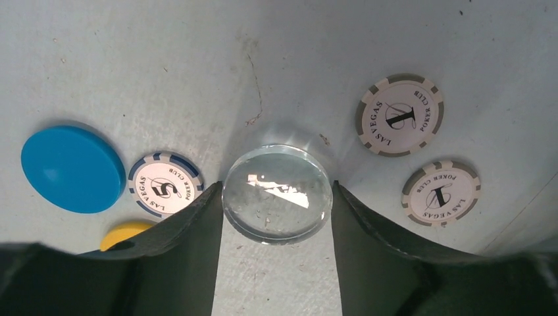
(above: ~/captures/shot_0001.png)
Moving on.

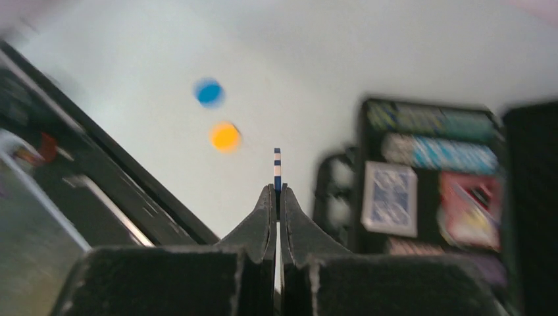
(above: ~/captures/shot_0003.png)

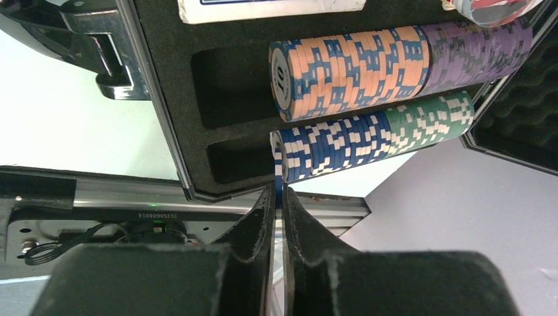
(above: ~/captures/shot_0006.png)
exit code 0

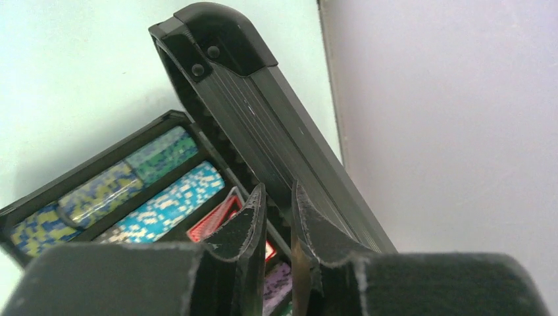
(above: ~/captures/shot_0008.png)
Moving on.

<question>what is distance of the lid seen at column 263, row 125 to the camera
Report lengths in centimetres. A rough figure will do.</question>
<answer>14</answer>
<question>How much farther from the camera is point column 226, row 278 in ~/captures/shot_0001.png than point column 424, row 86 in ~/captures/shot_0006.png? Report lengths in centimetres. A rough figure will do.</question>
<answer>4</answer>
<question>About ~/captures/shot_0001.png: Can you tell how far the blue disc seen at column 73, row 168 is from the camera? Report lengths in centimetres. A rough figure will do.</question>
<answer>14</answer>
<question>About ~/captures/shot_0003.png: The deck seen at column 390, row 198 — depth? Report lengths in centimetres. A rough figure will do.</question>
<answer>40</answer>
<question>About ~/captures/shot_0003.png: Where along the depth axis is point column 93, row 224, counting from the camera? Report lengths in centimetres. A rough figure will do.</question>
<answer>47</answer>
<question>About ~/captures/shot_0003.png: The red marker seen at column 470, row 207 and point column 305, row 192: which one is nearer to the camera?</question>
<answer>red marker seen at column 470, row 207</answer>
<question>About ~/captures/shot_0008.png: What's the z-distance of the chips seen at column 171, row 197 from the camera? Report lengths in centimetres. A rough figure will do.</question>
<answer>30</answer>
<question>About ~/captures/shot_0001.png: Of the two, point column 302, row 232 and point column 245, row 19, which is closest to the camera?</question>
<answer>point column 245, row 19</answer>
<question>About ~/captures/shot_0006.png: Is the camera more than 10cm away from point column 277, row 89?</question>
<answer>Yes</answer>
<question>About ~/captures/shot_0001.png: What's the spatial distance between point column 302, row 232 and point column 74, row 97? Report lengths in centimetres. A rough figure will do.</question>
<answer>13</answer>
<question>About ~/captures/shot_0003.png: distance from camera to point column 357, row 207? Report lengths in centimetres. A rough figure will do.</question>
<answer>40</answer>
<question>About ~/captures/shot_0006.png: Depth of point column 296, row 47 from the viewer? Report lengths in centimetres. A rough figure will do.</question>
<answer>11</answer>
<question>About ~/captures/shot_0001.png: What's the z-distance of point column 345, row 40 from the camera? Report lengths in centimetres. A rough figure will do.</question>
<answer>12</answer>
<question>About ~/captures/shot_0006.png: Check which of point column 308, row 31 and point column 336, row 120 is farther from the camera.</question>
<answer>point column 336, row 120</answer>
